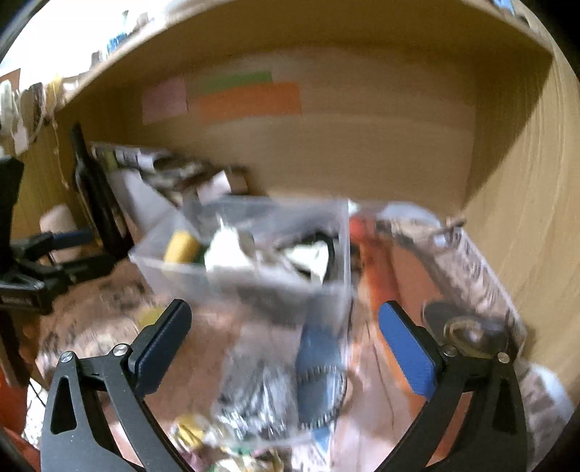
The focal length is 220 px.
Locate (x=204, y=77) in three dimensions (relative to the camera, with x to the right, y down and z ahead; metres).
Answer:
(-0.157, -0.318, 0.328)

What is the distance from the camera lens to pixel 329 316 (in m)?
0.204

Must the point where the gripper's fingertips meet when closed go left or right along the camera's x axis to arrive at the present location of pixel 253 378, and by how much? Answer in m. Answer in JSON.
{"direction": "left", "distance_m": 0.030}

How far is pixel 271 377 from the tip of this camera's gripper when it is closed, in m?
0.104

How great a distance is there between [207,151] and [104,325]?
37.7cm

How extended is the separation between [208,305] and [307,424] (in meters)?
0.172

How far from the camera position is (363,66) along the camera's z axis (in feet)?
0.839

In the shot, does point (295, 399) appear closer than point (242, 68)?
Yes

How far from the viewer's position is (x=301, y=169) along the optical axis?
0.395 meters

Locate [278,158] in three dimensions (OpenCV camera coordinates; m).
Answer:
(-0.012, -0.152, 0.395)

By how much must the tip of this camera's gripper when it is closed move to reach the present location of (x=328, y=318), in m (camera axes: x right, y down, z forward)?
(0.041, 0.039, 0.078)

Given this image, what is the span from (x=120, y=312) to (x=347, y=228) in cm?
31.1

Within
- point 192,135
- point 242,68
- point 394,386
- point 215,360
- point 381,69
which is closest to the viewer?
point 394,386

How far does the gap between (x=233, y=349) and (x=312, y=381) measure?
8.5cm

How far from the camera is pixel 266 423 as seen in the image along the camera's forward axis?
0.141m

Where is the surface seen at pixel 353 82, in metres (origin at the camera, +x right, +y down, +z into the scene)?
(0.109, -0.252, 0.278)

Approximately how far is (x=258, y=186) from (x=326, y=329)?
313mm

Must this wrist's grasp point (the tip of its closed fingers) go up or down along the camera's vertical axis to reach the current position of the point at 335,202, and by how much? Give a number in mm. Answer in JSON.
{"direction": "up", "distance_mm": 90}

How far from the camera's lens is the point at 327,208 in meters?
0.310

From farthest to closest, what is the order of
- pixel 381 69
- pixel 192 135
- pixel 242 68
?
1. pixel 192 135
2. pixel 242 68
3. pixel 381 69

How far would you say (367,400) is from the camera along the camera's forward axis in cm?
15.3

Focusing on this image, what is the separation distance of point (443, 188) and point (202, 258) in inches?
16.21

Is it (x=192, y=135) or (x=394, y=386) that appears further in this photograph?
(x=192, y=135)

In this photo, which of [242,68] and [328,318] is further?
[242,68]

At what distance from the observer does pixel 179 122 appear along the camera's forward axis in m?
0.397

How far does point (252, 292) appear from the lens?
0.211 meters

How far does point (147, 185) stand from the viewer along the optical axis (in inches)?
13.01
